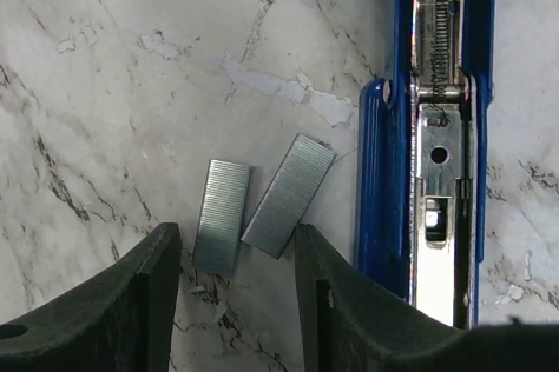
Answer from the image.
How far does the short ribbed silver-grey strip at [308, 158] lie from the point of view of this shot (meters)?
0.152 metres
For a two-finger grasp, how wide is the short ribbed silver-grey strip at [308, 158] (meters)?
0.013 metres
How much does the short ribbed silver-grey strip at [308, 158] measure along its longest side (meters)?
0.036 metres
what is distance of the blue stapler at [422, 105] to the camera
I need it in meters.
0.124 metres
